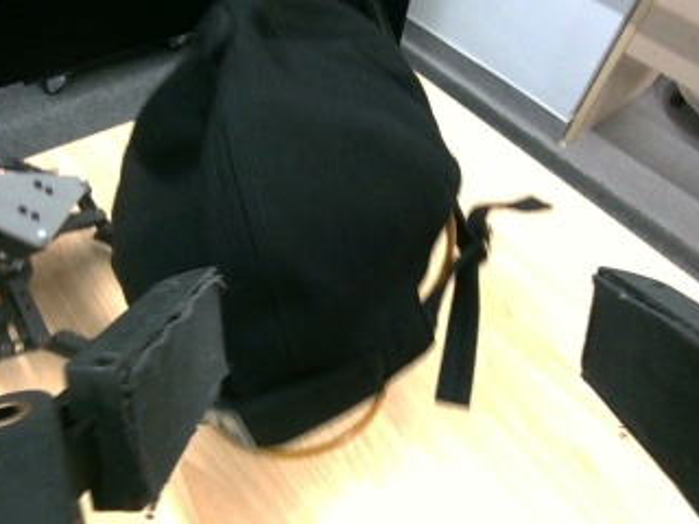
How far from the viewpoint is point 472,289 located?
227 millimetres

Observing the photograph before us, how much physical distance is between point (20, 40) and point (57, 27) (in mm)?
98

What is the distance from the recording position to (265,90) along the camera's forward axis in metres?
0.153

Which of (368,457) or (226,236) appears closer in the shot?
(226,236)

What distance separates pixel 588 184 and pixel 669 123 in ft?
1.654

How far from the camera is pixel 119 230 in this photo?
20.0 centimetres

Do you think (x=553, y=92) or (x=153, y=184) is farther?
(x=553, y=92)

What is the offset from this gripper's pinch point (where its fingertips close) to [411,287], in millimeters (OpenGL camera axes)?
(12, -3, -72)

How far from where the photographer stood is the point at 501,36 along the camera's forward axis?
148.1cm

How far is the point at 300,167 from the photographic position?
15.0 centimetres

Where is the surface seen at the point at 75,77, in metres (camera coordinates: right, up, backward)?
(-0.867, 0.585, -1.521)

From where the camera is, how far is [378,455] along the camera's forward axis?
1.116 feet

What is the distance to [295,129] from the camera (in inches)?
5.94

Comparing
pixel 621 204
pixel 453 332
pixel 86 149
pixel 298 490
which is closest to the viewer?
pixel 453 332

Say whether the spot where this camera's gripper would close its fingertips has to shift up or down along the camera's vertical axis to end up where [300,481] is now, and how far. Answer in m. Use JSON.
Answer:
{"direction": "down", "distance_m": 0.144}

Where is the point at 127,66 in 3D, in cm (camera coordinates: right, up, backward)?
(-73.0, 64.6, -158.0)

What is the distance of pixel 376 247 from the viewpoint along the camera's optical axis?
162 millimetres

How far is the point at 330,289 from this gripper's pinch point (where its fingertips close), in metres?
0.048

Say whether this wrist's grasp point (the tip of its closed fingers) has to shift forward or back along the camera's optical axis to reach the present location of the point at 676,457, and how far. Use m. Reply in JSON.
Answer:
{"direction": "back", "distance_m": 0.041}

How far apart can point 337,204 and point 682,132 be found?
189.4 centimetres

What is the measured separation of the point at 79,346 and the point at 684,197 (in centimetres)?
163.0

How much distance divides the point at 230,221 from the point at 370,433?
24.9cm

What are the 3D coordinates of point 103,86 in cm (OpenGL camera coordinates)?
(-77.3, 55.5, -151.2)

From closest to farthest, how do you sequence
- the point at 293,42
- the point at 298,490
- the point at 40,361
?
the point at 293,42 → the point at 298,490 → the point at 40,361

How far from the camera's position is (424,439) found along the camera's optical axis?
349 mm

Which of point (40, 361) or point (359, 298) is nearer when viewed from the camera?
point (359, 298)

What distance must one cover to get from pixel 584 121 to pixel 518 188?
1.163 meters
